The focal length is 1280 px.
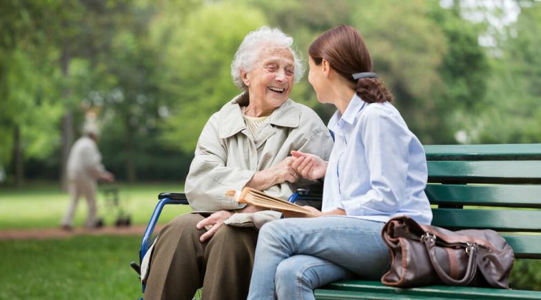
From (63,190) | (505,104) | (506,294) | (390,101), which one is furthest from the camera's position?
(63,190)

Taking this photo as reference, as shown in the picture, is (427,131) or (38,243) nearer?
(38,243)

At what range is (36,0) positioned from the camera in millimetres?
19505

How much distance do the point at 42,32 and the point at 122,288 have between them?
36.1ft

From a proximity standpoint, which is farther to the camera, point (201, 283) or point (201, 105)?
point (201, 105)

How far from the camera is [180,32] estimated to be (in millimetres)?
78276

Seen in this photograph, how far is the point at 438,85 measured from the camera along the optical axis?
6625 cm

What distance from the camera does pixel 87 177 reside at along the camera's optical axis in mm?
24245

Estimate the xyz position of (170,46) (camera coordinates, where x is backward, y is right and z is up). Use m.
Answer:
(-78.58, -6.13, 6.36)

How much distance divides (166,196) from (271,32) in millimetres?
1189

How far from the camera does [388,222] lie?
4793mm

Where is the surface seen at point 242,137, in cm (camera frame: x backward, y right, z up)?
(-685, -15, 6)

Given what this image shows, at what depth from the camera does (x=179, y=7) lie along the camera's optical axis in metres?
25.4

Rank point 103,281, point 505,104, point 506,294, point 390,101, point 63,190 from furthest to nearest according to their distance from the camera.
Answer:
point 63,190
point 505,104
point 103,281
point 390,101
point 506,294

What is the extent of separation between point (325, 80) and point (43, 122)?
7525 cm

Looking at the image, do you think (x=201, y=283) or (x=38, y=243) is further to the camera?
(x=38, y=243)

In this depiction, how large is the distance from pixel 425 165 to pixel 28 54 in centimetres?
2442

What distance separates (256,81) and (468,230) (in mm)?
2026

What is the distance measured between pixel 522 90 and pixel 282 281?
46.4 meters

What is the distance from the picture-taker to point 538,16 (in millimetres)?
46221

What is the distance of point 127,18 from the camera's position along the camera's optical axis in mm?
28207

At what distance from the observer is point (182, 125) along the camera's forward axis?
254 ft

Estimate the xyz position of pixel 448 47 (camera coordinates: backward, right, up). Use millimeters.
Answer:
(-65434, 9110, 5224)
